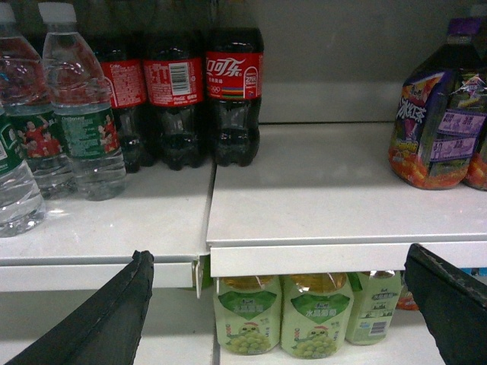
> In this frame rotated by 180 degrees, is the red label seen at (x=233, y=74) to the left or right of the green label seen at (x=90, y=133)?
Left.
> If only the right half of the picture were blacked out, would the green label seen at (x=90, y=133) be mostly blacked out too?
No.
